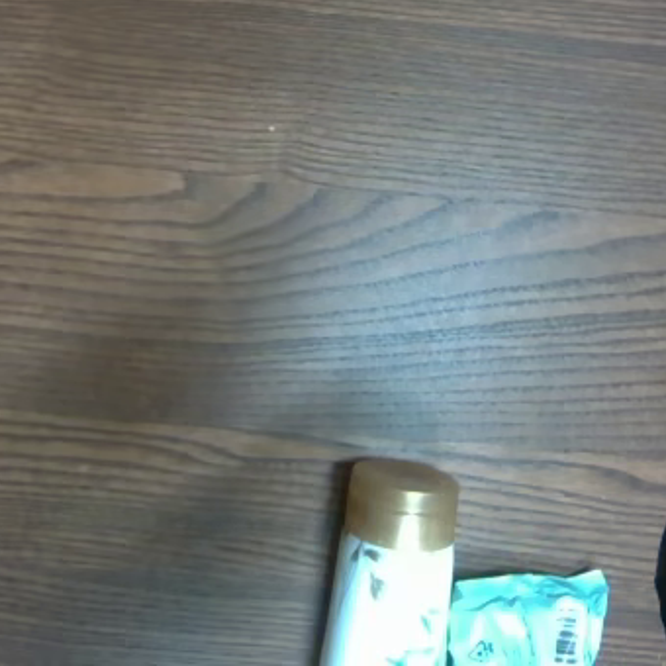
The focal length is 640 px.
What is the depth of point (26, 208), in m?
0.307
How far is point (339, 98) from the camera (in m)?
0.316
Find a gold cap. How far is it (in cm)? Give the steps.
Pixel: (402, 496)
Endpoints: (347, 498), (454, 511)
Span in the image = √((454 - 347)² + (511 - 498)²) = 108 px
Physical span ≈ 4.5 cm
Depth = focal length × physical span / span in the image = 640 × 4.5 / 108 = 26.7 cm
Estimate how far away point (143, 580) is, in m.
0.299
